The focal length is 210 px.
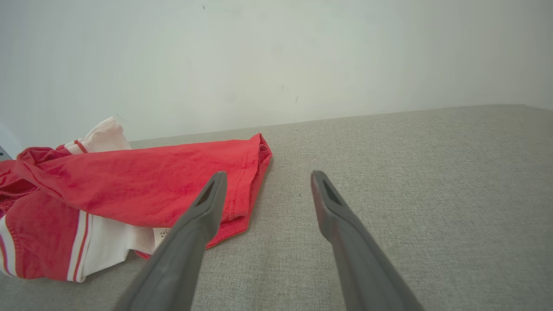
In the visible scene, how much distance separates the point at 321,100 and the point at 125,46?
0.512m

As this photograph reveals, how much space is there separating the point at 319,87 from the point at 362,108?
11.8 centimetres

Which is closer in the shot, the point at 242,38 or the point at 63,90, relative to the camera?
the point at 242,38

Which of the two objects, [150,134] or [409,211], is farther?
[150,134]

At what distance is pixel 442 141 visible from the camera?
0.861 ft

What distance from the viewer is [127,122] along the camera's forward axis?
2.097 feet

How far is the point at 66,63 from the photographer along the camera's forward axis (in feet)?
1.862

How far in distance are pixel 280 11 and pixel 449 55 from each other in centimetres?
36.6

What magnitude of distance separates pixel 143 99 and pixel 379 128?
0.608 m

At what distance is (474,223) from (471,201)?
2.6 centimetres

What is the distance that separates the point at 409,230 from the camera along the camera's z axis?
171mm

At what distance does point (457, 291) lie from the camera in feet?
0.432

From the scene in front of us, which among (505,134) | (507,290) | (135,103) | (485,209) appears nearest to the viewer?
(507,290)

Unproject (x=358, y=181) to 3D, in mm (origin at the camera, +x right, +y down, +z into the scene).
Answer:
(87, 29, 226)

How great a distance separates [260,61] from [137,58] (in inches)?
12.67

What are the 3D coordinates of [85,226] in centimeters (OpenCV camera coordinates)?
(-17.5, 6.7, 18.8)

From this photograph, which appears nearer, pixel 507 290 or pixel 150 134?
pixel 507 290

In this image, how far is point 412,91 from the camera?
48.1 cm

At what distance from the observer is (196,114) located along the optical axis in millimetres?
593

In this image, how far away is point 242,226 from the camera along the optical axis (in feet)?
0.651

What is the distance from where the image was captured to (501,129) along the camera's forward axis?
0.883 feet

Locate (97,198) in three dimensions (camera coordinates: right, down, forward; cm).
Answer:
(-15.3, 3.8, 17.7)

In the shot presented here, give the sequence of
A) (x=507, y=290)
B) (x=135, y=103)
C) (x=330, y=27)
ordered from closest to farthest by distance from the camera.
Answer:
(x=507, y=290)
(x=330, y=27)
(x=135, y=103)
